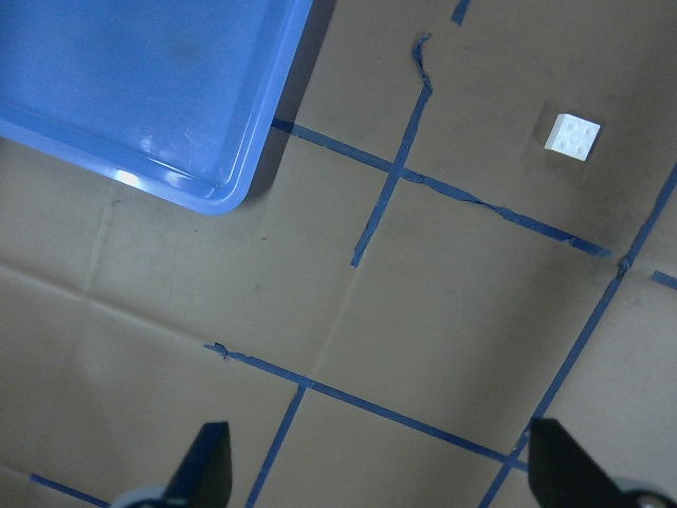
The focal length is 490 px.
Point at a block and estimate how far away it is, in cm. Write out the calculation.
Position in the image: (572, 137)
Endpoints: (553, 129), (592, 143)
Apparent size = √((592 - 553)² + (143 - 129)²) = 41 px
Actual size ≈ 3.6 cm
Distance = focal length · actual size / apparent size = 490 · 3.6 / 41 = 43.0 cm
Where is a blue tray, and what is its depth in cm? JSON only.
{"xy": [153, 94], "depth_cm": 45.2}
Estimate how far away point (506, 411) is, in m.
0.513
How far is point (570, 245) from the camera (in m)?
0.466
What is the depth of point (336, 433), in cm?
53.0
